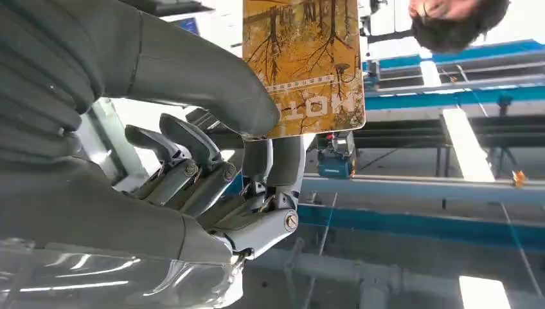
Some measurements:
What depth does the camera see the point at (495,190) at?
approx. 195.9 centimeters

